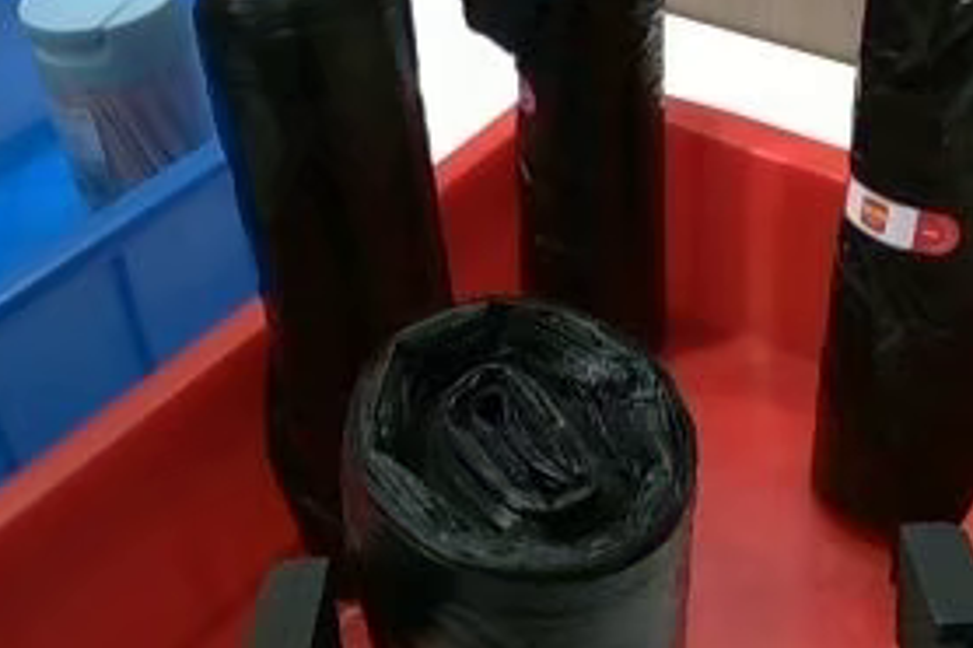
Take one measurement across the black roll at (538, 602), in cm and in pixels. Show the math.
Physical size ≈ 3.9 cm
Edges: (362, 602), (684, 602)
Size in pixels = 684 - 362 = 322 px
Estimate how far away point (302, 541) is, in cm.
32.9
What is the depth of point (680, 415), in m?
0.16
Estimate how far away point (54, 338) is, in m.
0.35
